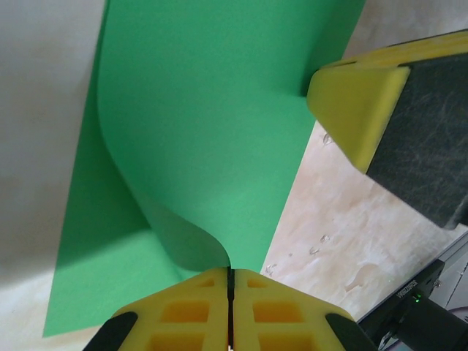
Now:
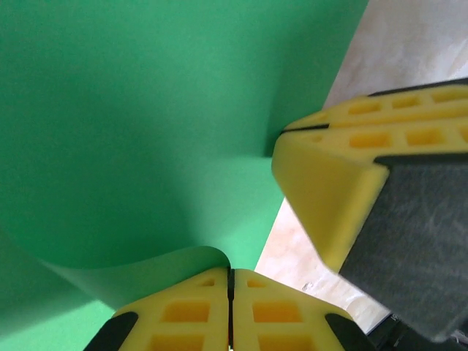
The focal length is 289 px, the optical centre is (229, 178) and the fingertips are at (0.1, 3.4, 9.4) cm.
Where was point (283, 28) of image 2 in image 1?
out of view
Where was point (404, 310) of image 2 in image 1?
[420, 202]
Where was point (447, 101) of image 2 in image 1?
[454, 38]
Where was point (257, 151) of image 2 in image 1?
[294, 90]
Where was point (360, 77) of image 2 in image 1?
[378, 33]
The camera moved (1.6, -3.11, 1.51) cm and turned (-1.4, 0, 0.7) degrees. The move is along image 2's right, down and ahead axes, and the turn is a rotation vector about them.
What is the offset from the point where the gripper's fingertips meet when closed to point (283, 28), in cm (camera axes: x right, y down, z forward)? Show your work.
Match in image 1: out of view, so can't triangulate
Depth ≈ 8.8 cm
Right of the camera = (x - centre x) * depth / focal length = (283 - 229) * 8.8 / 289 = 1.6 cm
Down from the camera = (y - centre y) * depth / focal length = (28 - 178) * 8.8 / 289 = -4.6 cm
From the fingertips = (right, down, depth) - fingertips = (1.6, -4.6, 8.8) - (0.1, 3.4, 9.4) = (1.5, -8.0, -0.6) cm
If I closed now, would that point be between the fingertips? no
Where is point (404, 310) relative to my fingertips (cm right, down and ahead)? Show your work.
Match in image 1: (420, 202)
Lens distortion: small
Without the rotation = (420, 202) rotated by (1.4, 0, -0.7) degrees = (420, 193)
Disparity in y = 193 - 310 = -117 px
Pixels from centre = 193 - 178 = 15 px
Depth = (focal length * move down - pixels from centre * move ahead) / disparity = (289 * (-3.11) - 15 * 1.51) / (-117) = (-898.79 - 22.65) / (-117) = -921.44 / (-117) = 7.9 cm
Right of the camera ≈ 4.9 cm
Down from the camera ≈ 3.7 cm
From the fingertips = (right, down, depth) - fingertips = (4.9, 3.7, 7.9) - (0.1, 3.4, 9.4) = (4.8, 0.3, -1.5) cm
If I closed now, would that point be between the fingertips? maybe
